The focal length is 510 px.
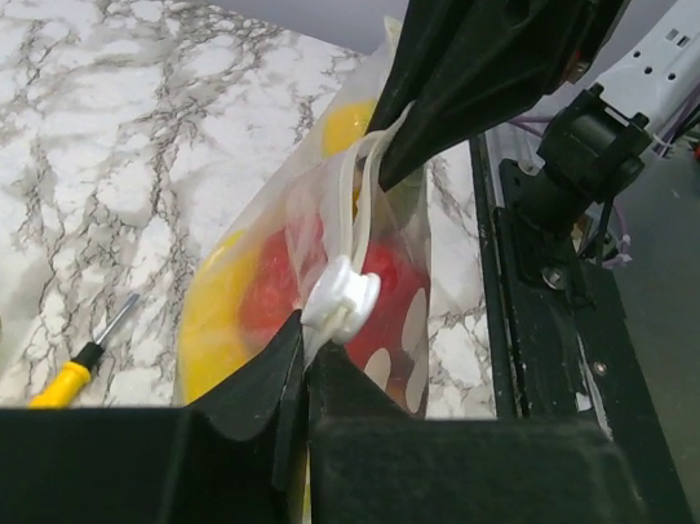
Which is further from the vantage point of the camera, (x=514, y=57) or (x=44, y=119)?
(x=44, y=119)

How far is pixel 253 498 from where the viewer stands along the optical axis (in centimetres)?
5.3

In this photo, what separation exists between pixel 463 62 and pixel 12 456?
17.6 centimetres

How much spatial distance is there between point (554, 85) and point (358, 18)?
23.16 inches

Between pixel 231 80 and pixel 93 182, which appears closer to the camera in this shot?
pixel 93 182

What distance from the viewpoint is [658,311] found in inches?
20.80

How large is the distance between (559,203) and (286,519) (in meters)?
0.508

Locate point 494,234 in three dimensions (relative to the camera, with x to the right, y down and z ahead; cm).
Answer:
(15.1, -2.9, 53.9)

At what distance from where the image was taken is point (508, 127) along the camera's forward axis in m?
0.693

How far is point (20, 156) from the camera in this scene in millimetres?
415

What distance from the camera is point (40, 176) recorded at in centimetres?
40.8

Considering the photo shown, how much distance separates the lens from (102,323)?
343 mm

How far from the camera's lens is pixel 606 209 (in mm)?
514

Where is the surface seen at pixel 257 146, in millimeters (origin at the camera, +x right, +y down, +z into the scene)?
(-95, -118, 516)

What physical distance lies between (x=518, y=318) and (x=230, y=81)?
406 mm

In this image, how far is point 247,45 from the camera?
0.642 m

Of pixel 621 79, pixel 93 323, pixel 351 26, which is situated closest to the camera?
pixel 93 323

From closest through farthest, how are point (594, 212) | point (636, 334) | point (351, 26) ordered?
point (636, 334)
point (594, 212)
point (351, 26)

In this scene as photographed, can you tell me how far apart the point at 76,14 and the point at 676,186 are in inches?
31.91

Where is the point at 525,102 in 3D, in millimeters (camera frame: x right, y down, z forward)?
(71, -64, 207)

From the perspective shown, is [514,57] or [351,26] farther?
[351,26]

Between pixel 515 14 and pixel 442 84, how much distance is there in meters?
0.031

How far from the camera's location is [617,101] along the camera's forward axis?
0.445 m
